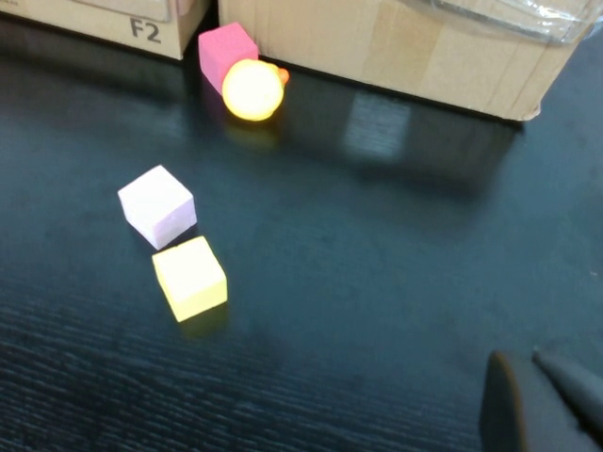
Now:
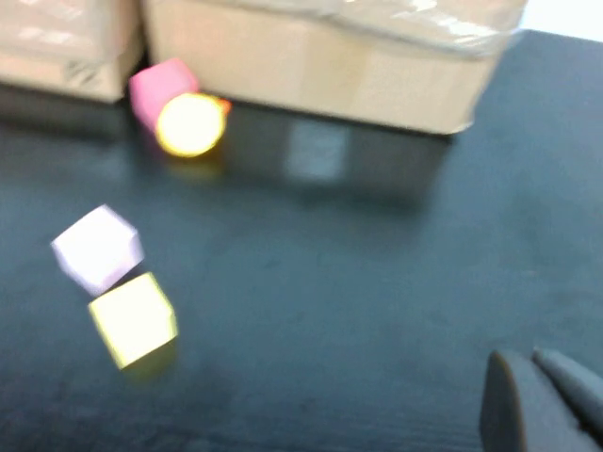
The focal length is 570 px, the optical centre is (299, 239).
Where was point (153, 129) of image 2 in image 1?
[214, 91]
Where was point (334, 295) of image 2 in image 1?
[388, 274]
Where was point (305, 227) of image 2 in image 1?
[362, 203]
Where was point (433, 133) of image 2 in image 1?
[502, 118]
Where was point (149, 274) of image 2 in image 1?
[204, 238]
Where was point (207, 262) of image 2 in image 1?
[262, 230]
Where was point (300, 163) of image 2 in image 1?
[359, 138]
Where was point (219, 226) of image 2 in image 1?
[275, 195]
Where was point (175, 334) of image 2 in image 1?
[227, 298]
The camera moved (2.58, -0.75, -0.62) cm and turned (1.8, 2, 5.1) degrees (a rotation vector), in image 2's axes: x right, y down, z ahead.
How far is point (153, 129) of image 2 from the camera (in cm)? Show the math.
Same point in image 1: (214, 91)
Lens distortion: small
With the camera's turn undone = (214, 91) rotated by (-1.8, -2, -5.1) degrees = (182, 118)
Disparity in x = 182 - 153 = 29 px
Pixels from centre = 182 - 299 = -117 px
Depth = (focal length * move right - pixels from centre * move ahead) / disparity = (570 * 2.58 - (-117) * (-0.62)) / 29 = (1470.6 - 72.54) / 29 = 1398.06 / 29 = 48.2 cm
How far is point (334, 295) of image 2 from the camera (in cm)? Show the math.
Same point in image 1: (388, 274)
Lens distortion: small
With the camera's turn undone = (388, 274) rotated by (-1.8, -2, -5.1) degrees = (371, 285)
Disparity in x = 371 - 334 = 37 px
Pixels from centre = 371 - 299 = 72 px
Depth = (focal length * move right - pixels from centre * move ahead) / disparity = (570 * 2.58 - 72 * (-0.62)) / 37 = (1470.6 - (-44.64)) / 37 = 1515.24 / 37 = 41.0 cm
